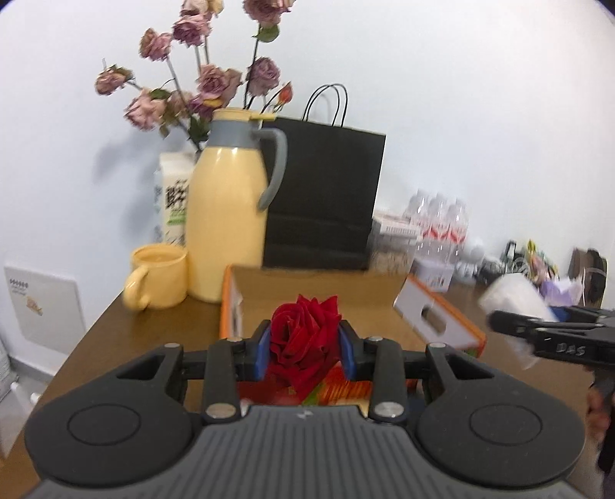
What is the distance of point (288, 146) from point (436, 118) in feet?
1.394

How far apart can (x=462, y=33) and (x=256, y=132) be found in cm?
72.5

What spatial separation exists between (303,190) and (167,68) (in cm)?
47.4

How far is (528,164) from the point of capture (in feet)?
2.325

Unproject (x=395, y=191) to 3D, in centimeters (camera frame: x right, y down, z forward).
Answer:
(23.2, -16.8, 70.5)

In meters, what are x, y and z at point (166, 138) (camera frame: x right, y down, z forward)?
(-0.340, -0.289, 0.600)

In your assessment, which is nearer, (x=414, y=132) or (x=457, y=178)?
(x=414, y=132)

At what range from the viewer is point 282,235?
597 millimetres

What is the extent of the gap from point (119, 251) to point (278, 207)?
479mm

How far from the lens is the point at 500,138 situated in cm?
67.5

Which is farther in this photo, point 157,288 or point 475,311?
point 475,311

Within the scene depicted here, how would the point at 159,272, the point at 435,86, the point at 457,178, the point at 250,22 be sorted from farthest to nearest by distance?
the point at 457,178 > the point at 435,86 > the point at 250,22 > the point at 159,272

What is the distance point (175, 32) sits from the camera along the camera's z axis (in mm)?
310

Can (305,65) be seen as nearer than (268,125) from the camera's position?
No

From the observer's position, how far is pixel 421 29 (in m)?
0.550

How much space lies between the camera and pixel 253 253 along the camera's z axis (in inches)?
18.48

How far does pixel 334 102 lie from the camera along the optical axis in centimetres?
61.5

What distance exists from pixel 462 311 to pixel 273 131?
1.737 feet

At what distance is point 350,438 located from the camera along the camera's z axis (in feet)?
0.165

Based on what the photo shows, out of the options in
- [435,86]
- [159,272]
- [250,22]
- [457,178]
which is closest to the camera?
[159,272]

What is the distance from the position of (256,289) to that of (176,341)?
0.528ft

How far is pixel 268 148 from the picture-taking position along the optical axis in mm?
541

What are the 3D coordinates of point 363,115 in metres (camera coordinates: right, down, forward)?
(0.141, -0.344, 0.633)
